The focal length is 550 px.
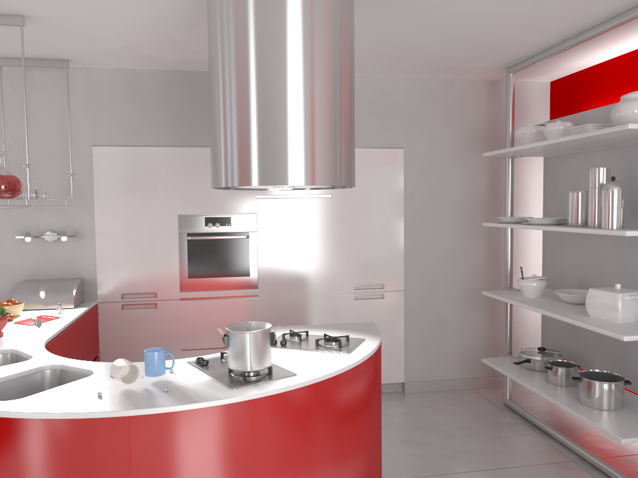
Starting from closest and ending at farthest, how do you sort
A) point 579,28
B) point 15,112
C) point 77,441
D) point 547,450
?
1. point 77,441
2. point 579,28
3. point 547,450
4. point 15,112

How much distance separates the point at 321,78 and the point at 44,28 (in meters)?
1.92

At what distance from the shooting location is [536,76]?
4500 mm

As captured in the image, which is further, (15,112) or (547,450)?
(15,112)

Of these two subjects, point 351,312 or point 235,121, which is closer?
point 235,121

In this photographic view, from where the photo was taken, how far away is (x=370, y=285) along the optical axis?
14.8ft

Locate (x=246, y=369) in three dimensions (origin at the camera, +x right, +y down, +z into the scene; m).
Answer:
(-0.29, 0.51, 2.17)

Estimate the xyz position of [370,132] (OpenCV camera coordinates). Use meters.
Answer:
(0.41, -0.86, 4.44)

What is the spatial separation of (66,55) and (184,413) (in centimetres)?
285

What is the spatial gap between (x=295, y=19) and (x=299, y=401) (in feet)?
4.89

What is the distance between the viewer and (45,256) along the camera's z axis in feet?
13.3

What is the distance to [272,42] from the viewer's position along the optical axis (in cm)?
215

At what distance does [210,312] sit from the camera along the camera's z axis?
4291 millimetres

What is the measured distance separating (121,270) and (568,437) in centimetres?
332

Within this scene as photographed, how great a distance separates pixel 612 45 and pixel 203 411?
344 cm

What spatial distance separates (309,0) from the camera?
216 cm

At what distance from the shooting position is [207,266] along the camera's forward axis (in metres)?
4.27

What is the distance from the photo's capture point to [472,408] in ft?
13.9

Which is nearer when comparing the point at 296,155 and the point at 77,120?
the point at 296,155

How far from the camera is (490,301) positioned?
4.71 m

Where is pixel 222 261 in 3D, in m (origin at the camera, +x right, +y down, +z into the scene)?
(-0.75, 0.17, 4.29)

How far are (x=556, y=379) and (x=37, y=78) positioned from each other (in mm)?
4113

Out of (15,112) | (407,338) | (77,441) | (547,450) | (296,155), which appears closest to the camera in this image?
(77,441)
